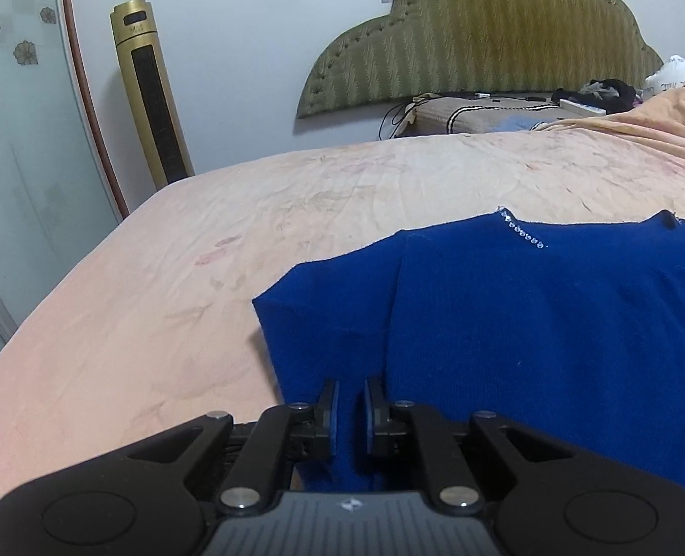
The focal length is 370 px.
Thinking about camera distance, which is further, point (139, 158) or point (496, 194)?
point (139, 158)

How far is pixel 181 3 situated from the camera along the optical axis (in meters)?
0.914

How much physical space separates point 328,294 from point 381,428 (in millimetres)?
108

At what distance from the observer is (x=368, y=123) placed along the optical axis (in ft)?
4.100

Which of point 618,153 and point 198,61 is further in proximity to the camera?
point 198,61

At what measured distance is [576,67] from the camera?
1.191 m

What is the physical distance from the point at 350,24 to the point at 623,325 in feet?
4.222

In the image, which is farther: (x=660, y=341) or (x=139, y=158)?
(x=139, y=158)

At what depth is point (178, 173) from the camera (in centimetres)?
99.1

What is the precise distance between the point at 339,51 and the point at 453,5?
458 millimetres

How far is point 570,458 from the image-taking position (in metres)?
0.064

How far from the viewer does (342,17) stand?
3.445 feet

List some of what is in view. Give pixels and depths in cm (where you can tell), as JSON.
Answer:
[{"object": "peach bedsheet", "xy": [154, 276], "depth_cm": 29.7}, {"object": "gold tower fan", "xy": [150, 91], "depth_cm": 85.1}, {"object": "headboard", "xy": [484, 41], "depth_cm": 111.0}, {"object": "short sleeve", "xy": [325, 310], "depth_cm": 18.8}, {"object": "white cloth", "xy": [674, 79]}, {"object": "blue sweater", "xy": [554, 326], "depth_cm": 15.5}]

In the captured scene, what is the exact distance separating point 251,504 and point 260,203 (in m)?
0.373

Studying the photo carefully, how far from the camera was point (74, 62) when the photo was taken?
2.863ft

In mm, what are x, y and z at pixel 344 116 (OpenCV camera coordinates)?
(5, -565, 1226)

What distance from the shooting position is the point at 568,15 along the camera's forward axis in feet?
3.482

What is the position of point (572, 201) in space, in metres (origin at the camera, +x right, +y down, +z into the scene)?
(0.217, -0.075, 0.301)
